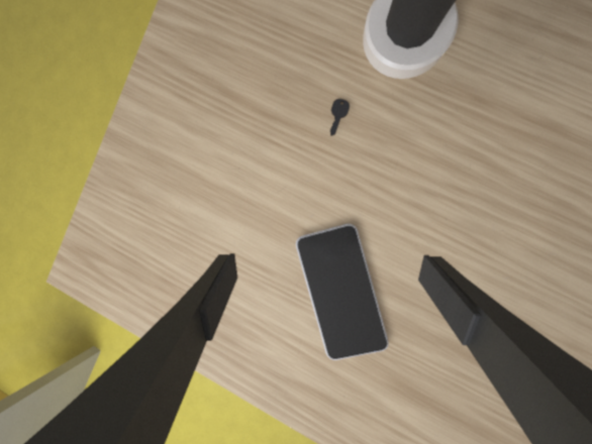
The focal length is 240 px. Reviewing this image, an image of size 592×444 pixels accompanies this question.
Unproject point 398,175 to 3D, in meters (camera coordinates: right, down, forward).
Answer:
(0.114, -0.052, 0.271)

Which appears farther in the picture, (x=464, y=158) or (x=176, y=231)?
(x=176, y=231)

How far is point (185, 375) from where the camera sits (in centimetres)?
6.5

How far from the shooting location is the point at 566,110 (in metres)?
0.25

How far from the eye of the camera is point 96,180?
1.052 ft

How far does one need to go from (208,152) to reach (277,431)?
111.9cm

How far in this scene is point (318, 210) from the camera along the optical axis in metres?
0.28

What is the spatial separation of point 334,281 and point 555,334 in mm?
240

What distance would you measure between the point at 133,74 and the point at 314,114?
0.23 meters

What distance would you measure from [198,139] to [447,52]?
0.29 metres

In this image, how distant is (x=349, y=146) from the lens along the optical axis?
0.28 metres

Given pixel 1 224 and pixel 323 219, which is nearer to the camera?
pixel 323 219

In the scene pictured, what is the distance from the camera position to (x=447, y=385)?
0.28 metres

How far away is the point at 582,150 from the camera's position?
0.25 meters

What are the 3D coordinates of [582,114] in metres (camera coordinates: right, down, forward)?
(0.291, -0.109, 0.245)

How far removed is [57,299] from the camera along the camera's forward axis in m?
1.06

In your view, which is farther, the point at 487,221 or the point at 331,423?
the point at 331,423
